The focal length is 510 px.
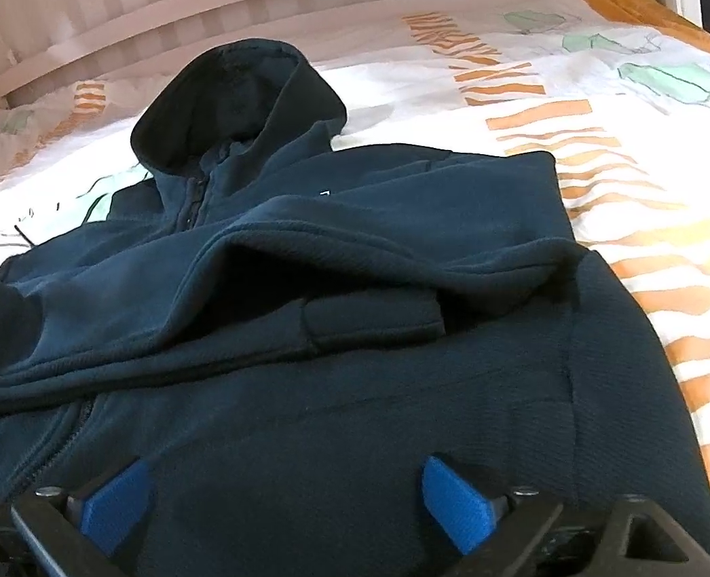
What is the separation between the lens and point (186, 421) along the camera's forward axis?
17.2 centimetres

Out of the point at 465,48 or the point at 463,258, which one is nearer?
the point at 463,258

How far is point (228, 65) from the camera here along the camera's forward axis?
0.50 meters

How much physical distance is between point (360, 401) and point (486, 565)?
10.5 centimetres

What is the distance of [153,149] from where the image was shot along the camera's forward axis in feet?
1.51

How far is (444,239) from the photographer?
8.96 inches

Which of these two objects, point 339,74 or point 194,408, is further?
point 339,74

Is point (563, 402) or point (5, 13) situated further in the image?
point (5, 13)

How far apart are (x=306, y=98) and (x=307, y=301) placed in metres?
0.31

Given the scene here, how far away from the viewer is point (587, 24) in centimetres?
80.8

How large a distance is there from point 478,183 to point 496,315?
0.354 ft

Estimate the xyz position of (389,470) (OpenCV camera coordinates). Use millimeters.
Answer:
(11, 53, 142)

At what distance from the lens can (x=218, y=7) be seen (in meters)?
1.10

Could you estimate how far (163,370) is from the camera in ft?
0.62

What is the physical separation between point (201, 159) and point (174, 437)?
378 mm

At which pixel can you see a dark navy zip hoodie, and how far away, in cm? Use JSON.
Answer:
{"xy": [350, 418], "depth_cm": 16.2}

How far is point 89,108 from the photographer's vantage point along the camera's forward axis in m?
1.08

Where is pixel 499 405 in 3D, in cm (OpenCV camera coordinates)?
(4.7, 3.6, 15.3)
